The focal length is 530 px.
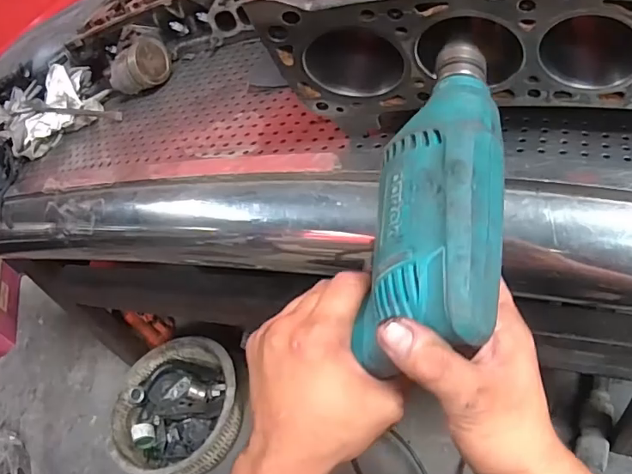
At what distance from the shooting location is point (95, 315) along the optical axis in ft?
3.556

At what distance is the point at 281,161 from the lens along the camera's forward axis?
1.448ft

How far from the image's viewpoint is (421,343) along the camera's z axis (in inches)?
9.36

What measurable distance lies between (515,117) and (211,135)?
29.7 cm

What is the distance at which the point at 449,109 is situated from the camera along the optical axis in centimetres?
28.7

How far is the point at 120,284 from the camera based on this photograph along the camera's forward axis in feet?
2.719

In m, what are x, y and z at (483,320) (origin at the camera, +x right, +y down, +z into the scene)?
(0.079, 0.038, 0.237)

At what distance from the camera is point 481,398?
24.0 cm

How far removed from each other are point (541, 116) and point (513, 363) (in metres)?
0.240

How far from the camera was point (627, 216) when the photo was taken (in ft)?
1.031

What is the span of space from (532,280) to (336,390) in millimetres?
172

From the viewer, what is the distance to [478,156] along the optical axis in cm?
26.9

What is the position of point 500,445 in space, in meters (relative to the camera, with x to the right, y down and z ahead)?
(0.092, 0.103, 0.239)

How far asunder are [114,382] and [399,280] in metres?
1.152

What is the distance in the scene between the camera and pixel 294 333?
278 millimetres

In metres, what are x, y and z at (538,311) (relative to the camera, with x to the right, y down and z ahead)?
(0.242, 0.077, 0.537)
